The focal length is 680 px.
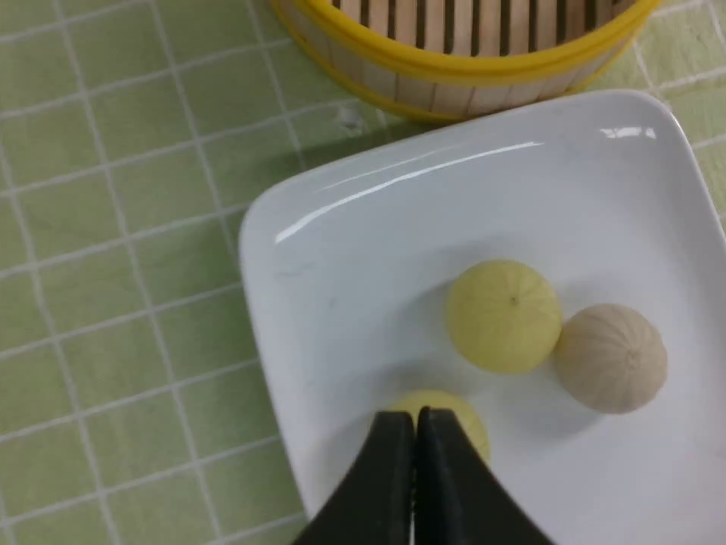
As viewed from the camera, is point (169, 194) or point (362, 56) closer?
point (362, 56)

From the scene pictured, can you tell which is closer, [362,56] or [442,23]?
[362,56]

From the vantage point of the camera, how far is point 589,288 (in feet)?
1.143

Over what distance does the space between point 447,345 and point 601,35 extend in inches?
6.33

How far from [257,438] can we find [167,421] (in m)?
0.045

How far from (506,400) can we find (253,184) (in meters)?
0.171

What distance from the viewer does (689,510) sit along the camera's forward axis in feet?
1.092

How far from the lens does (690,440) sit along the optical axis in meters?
0.339

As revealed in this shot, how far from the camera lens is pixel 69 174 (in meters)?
0.359

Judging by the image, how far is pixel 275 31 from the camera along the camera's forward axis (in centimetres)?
36.9

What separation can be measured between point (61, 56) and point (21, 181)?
0.069 metres

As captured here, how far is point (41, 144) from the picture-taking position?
36.0 cm

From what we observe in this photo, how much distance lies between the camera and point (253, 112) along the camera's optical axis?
363 millimetres

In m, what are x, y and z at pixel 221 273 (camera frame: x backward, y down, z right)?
(-0.354, 0.001, -0.072)

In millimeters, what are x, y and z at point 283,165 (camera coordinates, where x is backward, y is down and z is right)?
(-360, -56, -42)

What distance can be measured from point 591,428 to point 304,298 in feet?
0.521

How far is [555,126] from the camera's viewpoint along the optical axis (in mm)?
349

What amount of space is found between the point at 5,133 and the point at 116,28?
79 millimetres

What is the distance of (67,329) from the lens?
1.147ft

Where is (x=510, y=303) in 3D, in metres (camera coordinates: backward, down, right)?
(-0.309, 0.014, 0.067)
